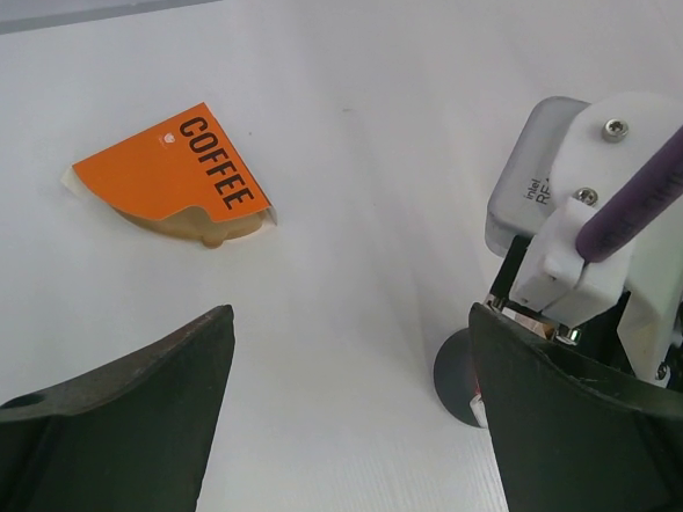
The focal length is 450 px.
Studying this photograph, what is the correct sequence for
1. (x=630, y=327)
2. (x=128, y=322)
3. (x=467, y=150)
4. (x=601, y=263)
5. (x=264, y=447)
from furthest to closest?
1. (x=467, y=150)
2. (x=128, y=322)
3. (x=264, y=447)
4. (x=630, y=327)
5. (x=601, y=263)

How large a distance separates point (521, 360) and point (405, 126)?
1.374 feet

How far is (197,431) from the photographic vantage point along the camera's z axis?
11.6 cm

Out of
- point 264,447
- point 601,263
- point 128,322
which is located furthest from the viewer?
point 128,322

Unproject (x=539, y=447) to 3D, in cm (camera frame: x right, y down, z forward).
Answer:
(4.2, 4.1, 9.4)

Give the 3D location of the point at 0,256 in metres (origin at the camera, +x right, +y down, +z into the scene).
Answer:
(-0.314, 0.001, 0.424)

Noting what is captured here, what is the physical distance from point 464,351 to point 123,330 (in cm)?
30.9

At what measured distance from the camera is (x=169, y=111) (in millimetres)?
480

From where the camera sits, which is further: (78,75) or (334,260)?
(78,75)

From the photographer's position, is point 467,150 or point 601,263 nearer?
point 601,263

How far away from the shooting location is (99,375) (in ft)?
0.299

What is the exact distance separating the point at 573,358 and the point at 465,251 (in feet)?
1.182

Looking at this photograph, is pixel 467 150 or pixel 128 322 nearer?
pixel 128 322

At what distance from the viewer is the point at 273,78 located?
0.500 metres

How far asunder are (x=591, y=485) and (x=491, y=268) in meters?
0.388

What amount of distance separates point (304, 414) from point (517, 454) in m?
0.312

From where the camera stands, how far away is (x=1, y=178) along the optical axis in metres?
0.448

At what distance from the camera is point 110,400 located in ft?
0.253

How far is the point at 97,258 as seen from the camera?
0.428 meters

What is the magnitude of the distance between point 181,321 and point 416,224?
24.3 centimetres

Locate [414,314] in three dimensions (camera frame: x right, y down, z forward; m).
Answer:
(0.069, 0.055, 0.426)

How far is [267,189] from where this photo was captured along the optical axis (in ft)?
1.504

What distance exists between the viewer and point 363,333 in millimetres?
419
